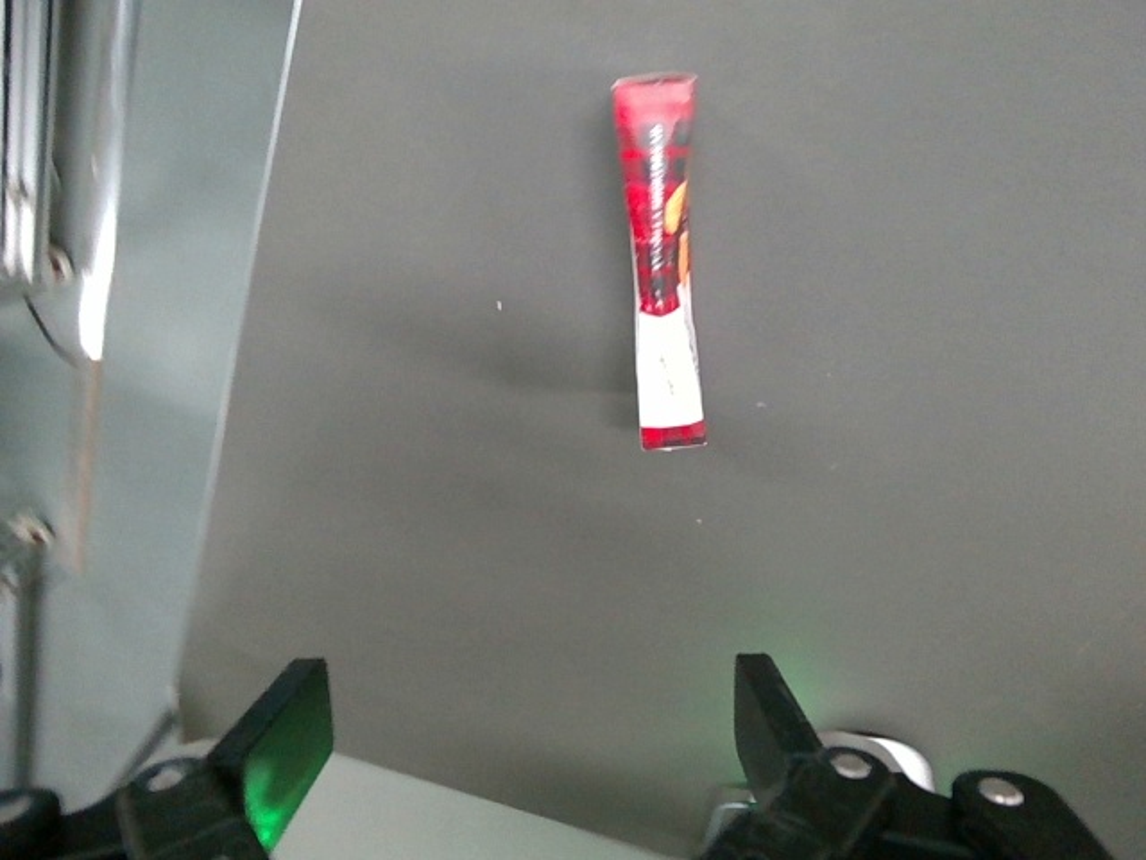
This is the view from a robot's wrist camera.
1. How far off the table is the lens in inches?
19.6
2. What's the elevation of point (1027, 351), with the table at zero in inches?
0.0
